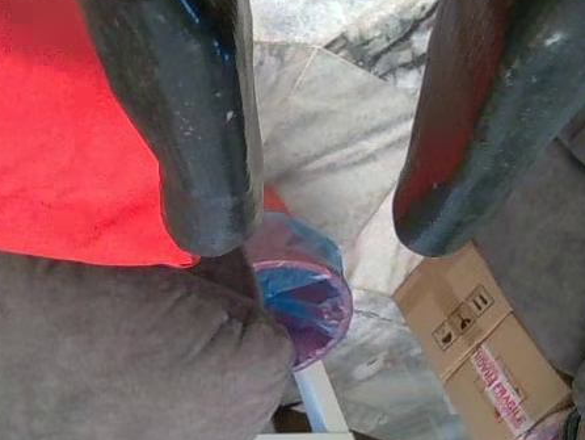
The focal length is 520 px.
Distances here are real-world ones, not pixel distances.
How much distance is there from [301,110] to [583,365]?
56.1 centimetres

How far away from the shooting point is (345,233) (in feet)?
3.55

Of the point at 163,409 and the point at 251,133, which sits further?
the point at 163,409

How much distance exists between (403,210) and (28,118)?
231 millimetres

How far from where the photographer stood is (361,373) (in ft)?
4.67

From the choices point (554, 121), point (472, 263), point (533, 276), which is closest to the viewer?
point (554, 121)

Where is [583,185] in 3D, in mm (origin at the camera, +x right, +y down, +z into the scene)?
(412, -48, 738)

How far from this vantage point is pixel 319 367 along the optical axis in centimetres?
110.9

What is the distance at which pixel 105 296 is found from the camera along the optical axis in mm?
332

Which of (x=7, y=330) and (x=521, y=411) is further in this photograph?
(x=521, y=411)

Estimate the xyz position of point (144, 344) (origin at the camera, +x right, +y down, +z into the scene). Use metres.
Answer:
(-0.096, 0.081, 0.333)

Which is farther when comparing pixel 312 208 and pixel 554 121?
pixel 312 208

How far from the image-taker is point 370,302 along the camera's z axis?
1244 mm

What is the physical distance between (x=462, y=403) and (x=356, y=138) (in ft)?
1.85

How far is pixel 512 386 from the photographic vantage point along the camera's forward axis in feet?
3.08

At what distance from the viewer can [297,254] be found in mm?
739

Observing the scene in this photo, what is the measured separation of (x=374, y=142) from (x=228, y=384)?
685 millimetres

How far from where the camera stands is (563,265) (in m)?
0.73

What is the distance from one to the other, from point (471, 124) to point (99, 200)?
10.44 inches

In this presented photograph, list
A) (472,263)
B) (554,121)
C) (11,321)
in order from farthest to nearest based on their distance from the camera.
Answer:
(472,263), (11,321), (554,121)

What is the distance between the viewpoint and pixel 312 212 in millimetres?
1026

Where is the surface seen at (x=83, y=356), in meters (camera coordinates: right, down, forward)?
(-0.132, 0.086, 0.322)

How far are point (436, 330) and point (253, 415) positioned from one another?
80.4 centimetres
